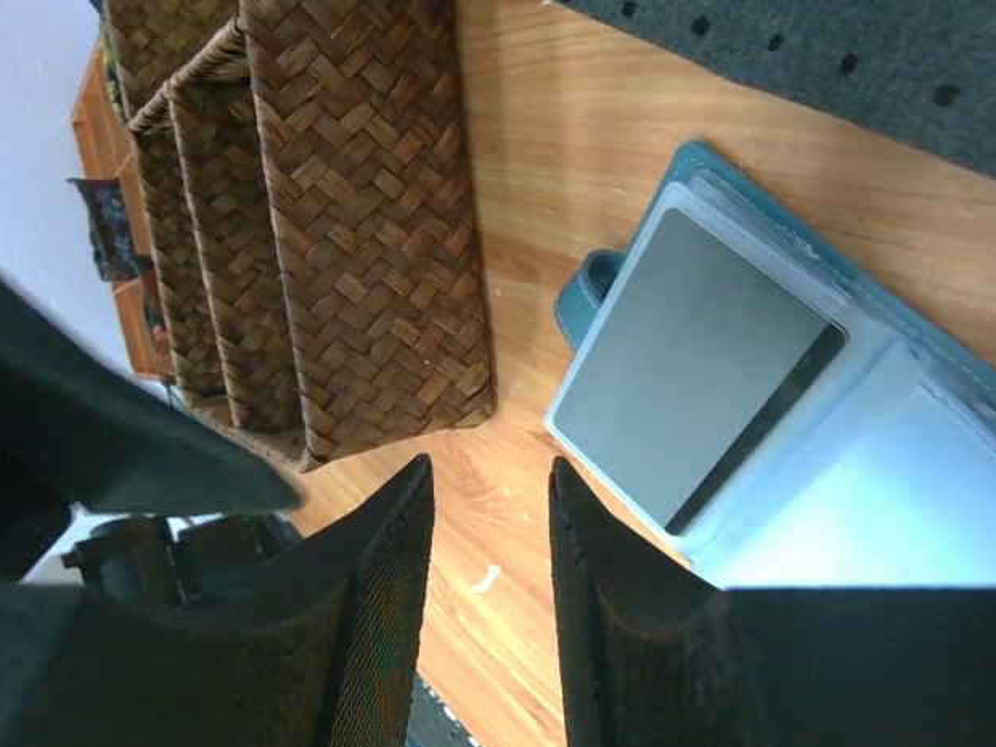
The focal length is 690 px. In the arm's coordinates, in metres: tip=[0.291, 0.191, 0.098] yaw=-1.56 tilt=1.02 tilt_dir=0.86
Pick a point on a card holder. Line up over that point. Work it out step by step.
Card holder: at (805, 434)
Going straight down, the gripper lands at: (680, 413)
Gap right in the picture: about 0.035 m
Gap up in the picture: about 0.003 m
Picture right, in the arm's axes = (cos(yaw), sin(yaw)) = (cos(-1.56), sin(-1.56)) = (0.011, -1.000)
Picture up, in the arm's axes = (-sin(yaw), cos(yaw)) = (1.000, 0.011)
Move = gap right * picture right + gap up * picture up = 0.035 * (0.011, -1.000) + 0.003 * (1.000, 0.011) = (0.003, -0.035) m
New position = tip + move = (0.291, 0.191) + (0.003, -0.035) = (0.294, 0.156) m
Length of the move = sqrt(0.003^2 + (-0.035)^2) = 0.035 m
Lined up already (within 0.02 m)? 0.035 >= 0.02, so no
